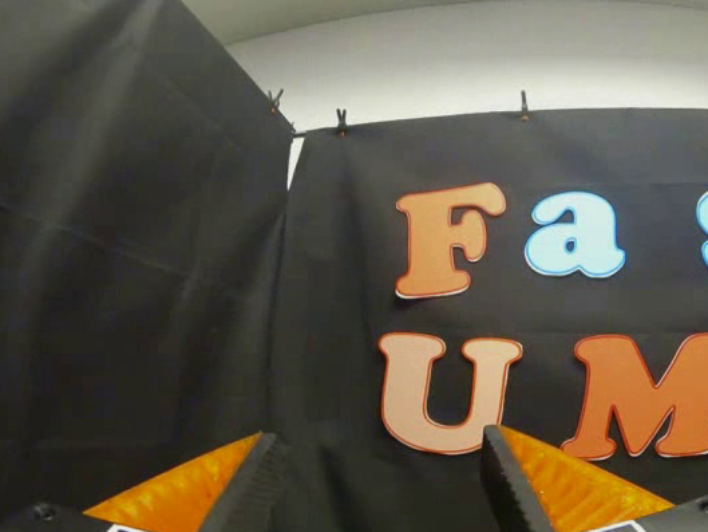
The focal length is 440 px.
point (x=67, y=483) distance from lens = 0.444 m
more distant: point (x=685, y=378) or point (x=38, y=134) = point (x=685, y=378)
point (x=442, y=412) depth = 0.781 m
